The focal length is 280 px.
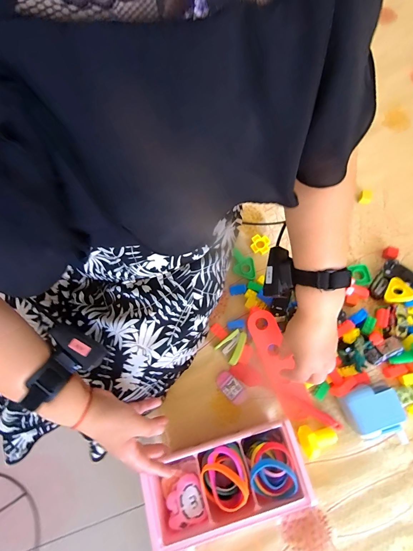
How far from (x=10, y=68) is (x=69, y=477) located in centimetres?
119.1

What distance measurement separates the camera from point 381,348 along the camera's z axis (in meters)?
0.49

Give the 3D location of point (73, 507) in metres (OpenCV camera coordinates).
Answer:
(-0.424, 0.742, 0.899)

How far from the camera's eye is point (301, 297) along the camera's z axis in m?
0.37

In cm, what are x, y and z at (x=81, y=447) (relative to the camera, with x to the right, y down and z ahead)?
(-45.8, 62.9, 103.2)

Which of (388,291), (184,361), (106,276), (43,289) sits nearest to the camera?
(43,289)

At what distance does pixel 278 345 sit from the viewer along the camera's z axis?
517 millimetres

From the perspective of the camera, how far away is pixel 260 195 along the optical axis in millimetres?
288

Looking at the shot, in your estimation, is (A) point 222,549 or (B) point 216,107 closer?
(B) point 216,107

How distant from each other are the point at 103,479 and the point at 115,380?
0.87m

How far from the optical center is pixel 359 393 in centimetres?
45.2

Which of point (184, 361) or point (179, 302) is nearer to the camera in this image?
point (179, 302)

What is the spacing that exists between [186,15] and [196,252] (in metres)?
0.30

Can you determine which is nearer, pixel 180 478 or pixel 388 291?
pixel 180 478

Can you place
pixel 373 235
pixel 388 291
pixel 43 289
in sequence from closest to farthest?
pixel 43 289 → pixel 388 291 → pixel 373 235

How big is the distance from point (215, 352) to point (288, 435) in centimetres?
17.8

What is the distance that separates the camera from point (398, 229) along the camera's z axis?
1.934 feet

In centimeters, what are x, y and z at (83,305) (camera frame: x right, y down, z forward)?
(-19.2, 4.7, 43.7)

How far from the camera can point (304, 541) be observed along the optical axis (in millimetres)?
430

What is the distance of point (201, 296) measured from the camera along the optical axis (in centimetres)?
44.2

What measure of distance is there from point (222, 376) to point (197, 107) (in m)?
0.44

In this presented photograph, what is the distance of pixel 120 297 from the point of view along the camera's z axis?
429 millimetres

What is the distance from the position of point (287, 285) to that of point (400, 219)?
40.4 centimetres
